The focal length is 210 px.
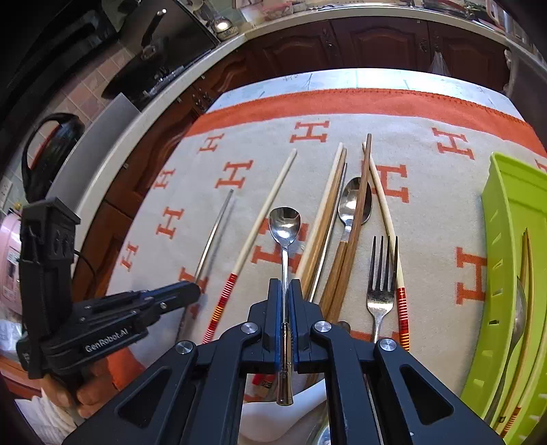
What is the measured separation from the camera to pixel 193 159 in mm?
312

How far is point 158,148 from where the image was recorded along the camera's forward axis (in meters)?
0.437

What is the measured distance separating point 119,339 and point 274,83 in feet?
1.562

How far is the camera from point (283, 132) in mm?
252

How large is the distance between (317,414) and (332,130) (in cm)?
28.0

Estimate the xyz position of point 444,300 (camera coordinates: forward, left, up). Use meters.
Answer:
(0.113, -0.118, -0.047)

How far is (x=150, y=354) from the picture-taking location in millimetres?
182

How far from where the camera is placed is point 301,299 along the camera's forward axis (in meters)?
0.101

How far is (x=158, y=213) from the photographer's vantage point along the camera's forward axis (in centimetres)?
28.4

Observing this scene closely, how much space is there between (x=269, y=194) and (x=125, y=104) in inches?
19.59

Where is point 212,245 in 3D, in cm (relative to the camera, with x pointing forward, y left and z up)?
(21.2, 7.4, -1.1)

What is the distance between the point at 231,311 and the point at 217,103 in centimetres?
46.8

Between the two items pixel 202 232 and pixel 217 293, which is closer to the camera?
pixel 217 293

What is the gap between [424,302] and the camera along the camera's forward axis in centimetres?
11.9

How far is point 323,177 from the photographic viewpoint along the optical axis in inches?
7.75

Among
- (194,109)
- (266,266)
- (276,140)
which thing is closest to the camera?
(266,266)

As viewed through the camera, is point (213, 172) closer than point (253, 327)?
No
